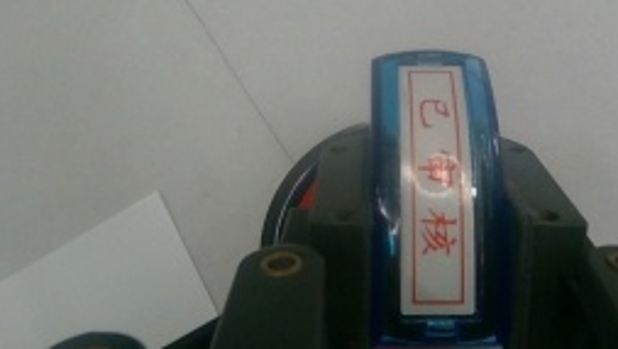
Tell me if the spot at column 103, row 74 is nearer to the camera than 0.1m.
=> No.
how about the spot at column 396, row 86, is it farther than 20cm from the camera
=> No.
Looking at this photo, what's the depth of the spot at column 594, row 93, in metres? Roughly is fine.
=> Approximately 0.15m.
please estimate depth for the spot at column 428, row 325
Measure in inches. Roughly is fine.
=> Approximately 3in.
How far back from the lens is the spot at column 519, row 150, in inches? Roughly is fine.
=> Approximately 4in.
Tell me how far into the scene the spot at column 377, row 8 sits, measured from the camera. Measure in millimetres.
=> Approximately 169mm.
